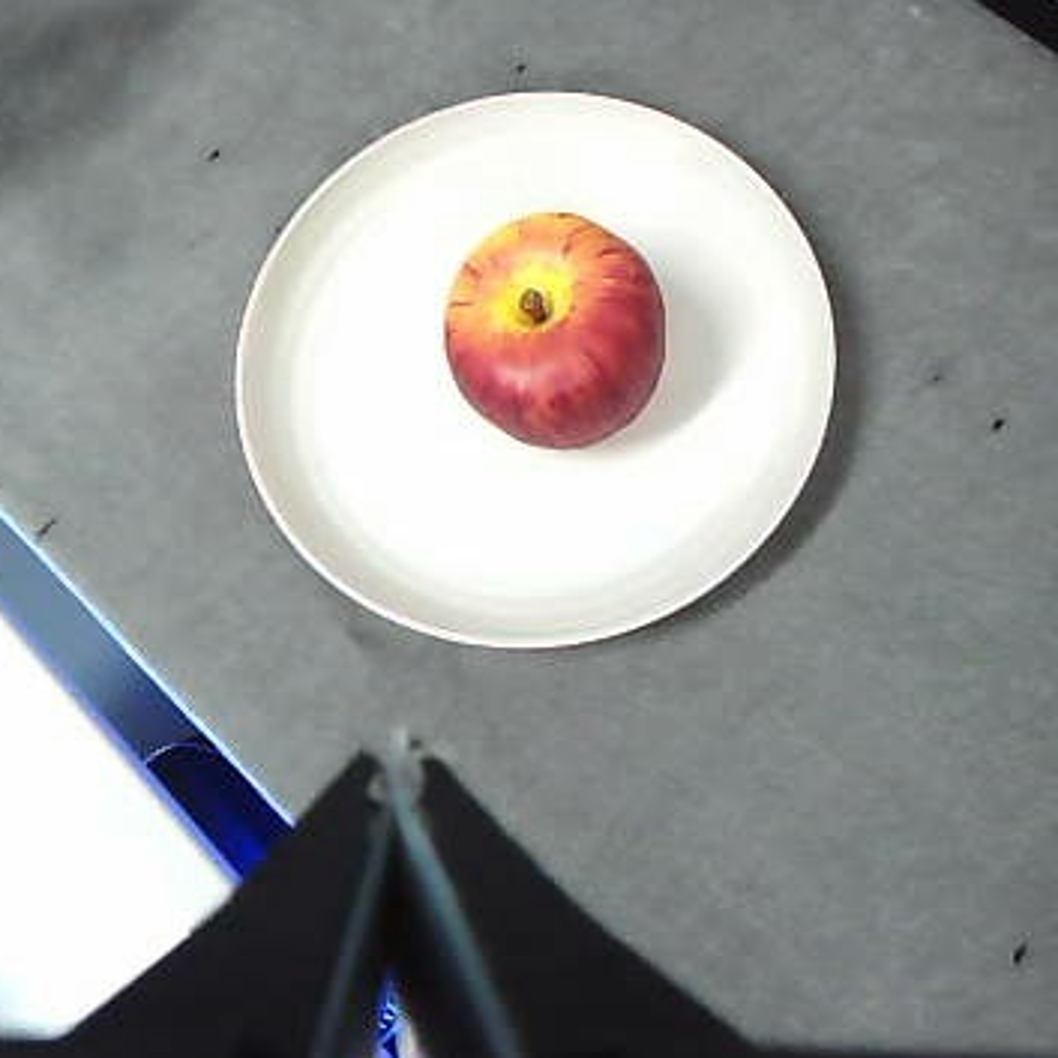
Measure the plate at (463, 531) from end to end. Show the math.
Actual size ~ 20.1 cm
Endpoints: (238, 370), (834, 370)
Size in the image = 834 - 238 = 596 px
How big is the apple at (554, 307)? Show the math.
Actual size ~ 7.3 cm
Endpoints: (554, 214), (554, 448)
Size in the image = 448 - 214 = 234 px
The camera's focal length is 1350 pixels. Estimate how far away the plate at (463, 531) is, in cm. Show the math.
Depth = focal length * actual size / size in the image = 1350 * 20.1 / 596 = 45.5 cm
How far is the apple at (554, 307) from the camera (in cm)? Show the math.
Depth = focal length * actual size / size in the image = 1350 * 7.3 / 234 = 42.1 cm
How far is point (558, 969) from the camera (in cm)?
8.8
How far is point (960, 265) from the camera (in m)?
0.460
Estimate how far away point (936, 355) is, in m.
0.453
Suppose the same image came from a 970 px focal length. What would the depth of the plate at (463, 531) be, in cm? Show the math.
Depth = focal length * actual size / size in the image = 970 * 20.1 / 596 = 32.7 cm
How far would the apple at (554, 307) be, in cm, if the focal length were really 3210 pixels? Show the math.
Depth = focal length * actual size / size in the image = 3210 * 7.3 / 234 = 100.1 cm
